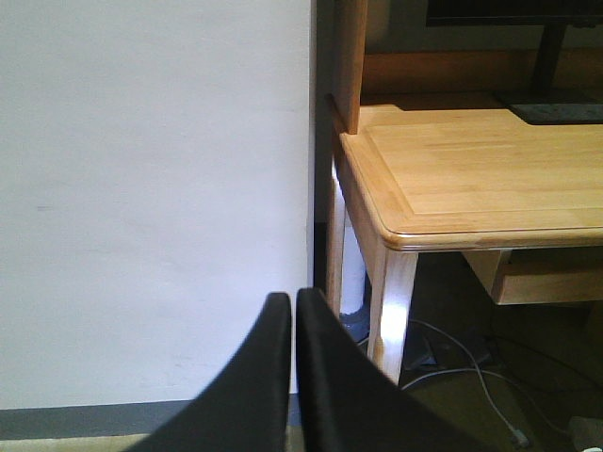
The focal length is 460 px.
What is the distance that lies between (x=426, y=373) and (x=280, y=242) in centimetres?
68.3

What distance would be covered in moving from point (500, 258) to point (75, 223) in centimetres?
66.8

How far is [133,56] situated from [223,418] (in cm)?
69.1

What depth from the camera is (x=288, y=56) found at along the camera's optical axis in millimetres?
686

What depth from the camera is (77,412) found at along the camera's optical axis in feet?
3.445

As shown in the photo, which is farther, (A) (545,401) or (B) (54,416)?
(A) (545,401)

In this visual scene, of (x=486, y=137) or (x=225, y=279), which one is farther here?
(x=225, y=279)

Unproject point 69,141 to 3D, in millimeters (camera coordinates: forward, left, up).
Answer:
(733, 348, 102)

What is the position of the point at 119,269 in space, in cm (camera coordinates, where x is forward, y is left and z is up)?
(86.2, 31.8, -11.6)

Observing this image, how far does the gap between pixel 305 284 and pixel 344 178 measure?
23.5 cm

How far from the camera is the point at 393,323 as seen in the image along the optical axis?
0.604 m

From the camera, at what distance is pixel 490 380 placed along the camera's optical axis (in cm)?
124.4

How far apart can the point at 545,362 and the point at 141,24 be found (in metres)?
1.307

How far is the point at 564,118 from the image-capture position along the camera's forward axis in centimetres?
78.8

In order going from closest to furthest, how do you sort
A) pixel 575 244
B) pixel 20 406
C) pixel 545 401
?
pixel 575 244, pixel 20 406, pixel 545 401

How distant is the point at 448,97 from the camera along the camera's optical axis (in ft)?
3.013

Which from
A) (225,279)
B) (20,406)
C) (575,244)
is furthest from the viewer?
(20,406)

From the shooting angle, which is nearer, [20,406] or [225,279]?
[225,279]

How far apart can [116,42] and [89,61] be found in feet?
0.164

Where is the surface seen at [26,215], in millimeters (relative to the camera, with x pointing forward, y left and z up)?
(795, 448, -14)

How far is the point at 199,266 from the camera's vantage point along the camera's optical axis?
871mm

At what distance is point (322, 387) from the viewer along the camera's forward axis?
2.84 inches

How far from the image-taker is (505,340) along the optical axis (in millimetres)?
1367
